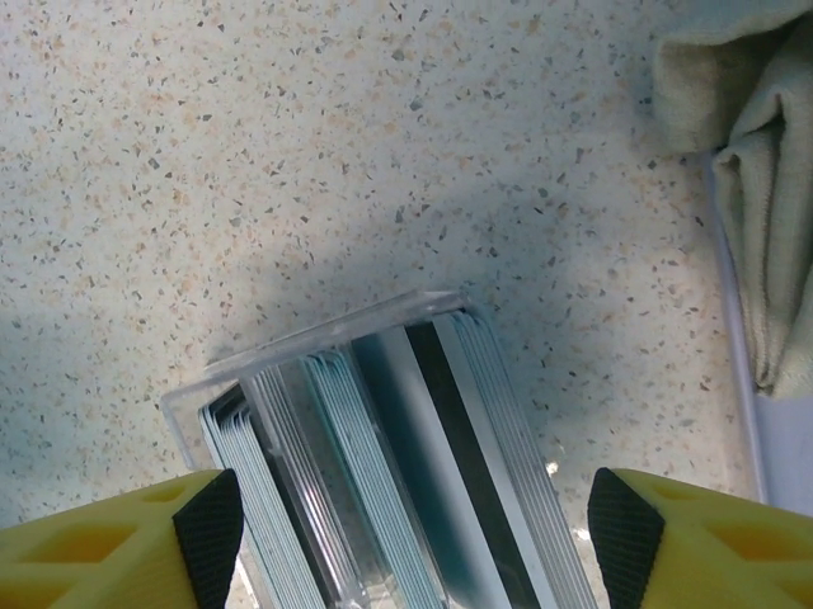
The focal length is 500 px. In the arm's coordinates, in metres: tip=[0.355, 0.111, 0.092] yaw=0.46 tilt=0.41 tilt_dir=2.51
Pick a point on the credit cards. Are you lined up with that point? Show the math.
Credit cards: pixel (419, 458)
Going straight down, the gripper lands at: (431, 455)
Error right in the picture ≈ -0.003 m
Error up in the picture ≈ -0.002 m
Picture right, in the arm's axes = (cos(yaw), sin(yaw)) = (cos(0.46), sin(0.46)) = (0.896, 0.444)
Picture up, in the arm's axes = (-sin(yaw), cos(yaw)) = (-0.444, 0.896)
Move = error right · picture right + error up · picture up = -0.003 · (0.896, 0.444) + (-0.002) · (-0.444, 0.896) = (-0.002, -0.003) m
New position = tip + move = (0.355, 0.111) + (-0.002, -0.003) = (0.353, 0.108) m
Length of the move = √((-0.002)² + (-0.003)²) = 0.004 m
Lined up (within 0.02 m)? 0.004 < 0.02, so yes
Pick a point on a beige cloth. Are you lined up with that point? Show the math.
Beige cloth: pixel (750, 190)
Going straight down, the gripper lands at: (431, 455)
Error right in the picture ≈ 0.075 m
Error up in the picture ≈ 0.059 m
Picture right, in the arm's axes = (cos(yaw), sin(yaw)) = (cos(0.46), sin(0.46)) = (0.896, 0.444)
Picture up, in the arm's axes = (-sin(yaw), cos(yaw)) = (-0.444, 0.896)
Move = error right · picture right + error up · picture up = 0.075 · (0.896, 0.444) + 0.059 · (-0.444, 0.896) = (0.041, 0.086) m
New position = tip + move = (0.355, 0.111) + (0.041, 0.086) = (0.396, 0.197) m
Length of the move = √(0.041² + 0.086²) = 0.095 m
Lined up (within 0.02 m)? 0.095 ≥ 0.02, so no
